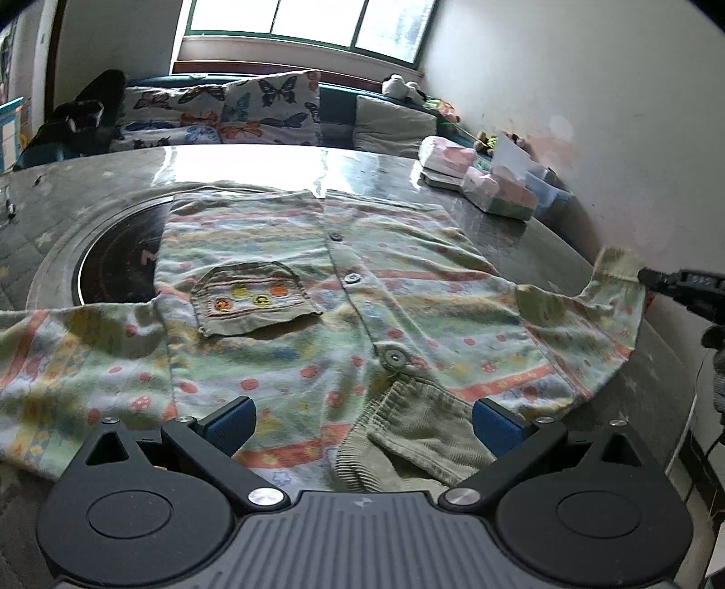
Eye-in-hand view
| the dark round inset @ column 118, row 267 depth value | 21.9cm |
| viewer distance to pixel column 107, row 442 | 7.0cm |
| sensor-to-chest pocket @ column 254, row 297 distance | 22.9cm |
| larger camera distance the green corduroy collar @ column 408, row 435 or pixel column 192, row 135 | pixel column 192, row 135 |
| camera depth of pixel column 637, row 228 | 126.6cm |
